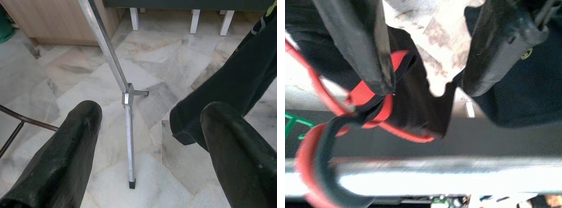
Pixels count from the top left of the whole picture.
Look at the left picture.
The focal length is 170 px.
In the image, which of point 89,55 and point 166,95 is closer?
point 166,95

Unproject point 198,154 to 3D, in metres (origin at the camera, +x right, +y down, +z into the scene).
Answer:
(0.254, 0.206, 0.724)

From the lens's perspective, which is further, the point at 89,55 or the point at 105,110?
the point at 89,55

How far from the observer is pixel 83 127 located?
75 mm

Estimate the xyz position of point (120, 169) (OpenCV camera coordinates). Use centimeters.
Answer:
(-7.7, 26.6, 72.0)

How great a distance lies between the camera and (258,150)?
2.46 inches

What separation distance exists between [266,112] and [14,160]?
120.3 cm

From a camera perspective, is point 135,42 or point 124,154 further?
point 135,42

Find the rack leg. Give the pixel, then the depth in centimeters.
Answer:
(129, 143), 59.8 centimeters

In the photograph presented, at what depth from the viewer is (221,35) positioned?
1.08 meters

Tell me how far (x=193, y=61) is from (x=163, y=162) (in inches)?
23.91

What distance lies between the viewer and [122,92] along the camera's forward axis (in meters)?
0.51

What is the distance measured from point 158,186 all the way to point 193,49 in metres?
0.80

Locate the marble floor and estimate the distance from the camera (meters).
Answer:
[87,73], 1.034 meters

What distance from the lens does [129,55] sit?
108.9 centimetres

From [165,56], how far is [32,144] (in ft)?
2.82

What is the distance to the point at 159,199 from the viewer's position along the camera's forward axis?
0.65 m

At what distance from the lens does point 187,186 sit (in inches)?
26.04

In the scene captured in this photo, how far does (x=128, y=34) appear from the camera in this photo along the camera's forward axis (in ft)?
3.94
